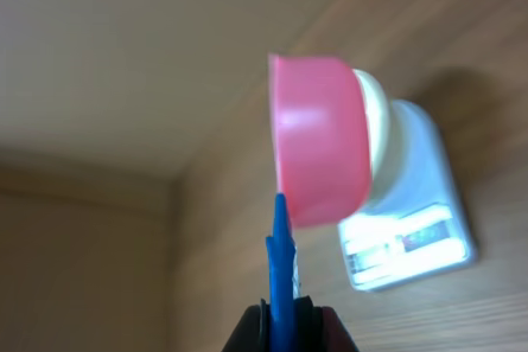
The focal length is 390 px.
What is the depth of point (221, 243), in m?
0.817
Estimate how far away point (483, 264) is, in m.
0.367
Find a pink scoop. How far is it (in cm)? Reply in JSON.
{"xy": [317, 100], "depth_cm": 13.5}
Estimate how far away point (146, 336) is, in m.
0.949
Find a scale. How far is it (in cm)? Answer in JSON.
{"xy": [405, 237], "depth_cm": 42.0}
